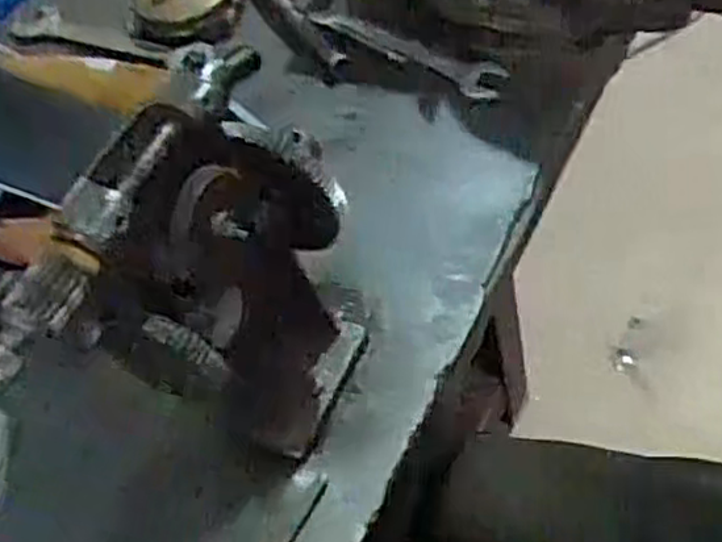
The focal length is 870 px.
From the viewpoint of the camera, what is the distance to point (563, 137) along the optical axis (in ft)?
1.979

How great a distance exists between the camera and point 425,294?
50.8 cm

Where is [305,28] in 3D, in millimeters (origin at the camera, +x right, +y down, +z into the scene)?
(-38, -176, 655)

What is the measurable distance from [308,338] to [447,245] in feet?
0.352

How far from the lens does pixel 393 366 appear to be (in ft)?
1.568

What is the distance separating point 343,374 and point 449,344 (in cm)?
6.0

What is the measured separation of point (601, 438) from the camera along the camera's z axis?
116.7cm

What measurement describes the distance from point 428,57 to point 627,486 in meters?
0.321

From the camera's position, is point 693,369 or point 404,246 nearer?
point 404,246

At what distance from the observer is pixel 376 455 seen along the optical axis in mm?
445

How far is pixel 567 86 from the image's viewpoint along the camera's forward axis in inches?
24.11

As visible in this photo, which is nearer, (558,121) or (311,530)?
(311,530)

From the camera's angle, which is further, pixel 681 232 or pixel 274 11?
pixel 681 232

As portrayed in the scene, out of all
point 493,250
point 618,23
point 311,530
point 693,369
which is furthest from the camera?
point 693,369

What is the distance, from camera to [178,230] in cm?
41.5

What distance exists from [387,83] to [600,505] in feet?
1.048

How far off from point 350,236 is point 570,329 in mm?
679

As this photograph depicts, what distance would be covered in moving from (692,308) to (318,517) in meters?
0.838

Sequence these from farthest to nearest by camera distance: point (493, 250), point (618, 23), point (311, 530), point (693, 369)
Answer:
point (693, 369), point (618, 23), point (493, 250), point (311, 530)

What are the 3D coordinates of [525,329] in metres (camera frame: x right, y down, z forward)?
(0.221, 0.078, 1.154)

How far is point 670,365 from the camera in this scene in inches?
44.92

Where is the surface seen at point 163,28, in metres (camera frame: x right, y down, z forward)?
(-0.143, -0.179, 0.682)

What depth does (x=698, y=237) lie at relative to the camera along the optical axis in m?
1.209
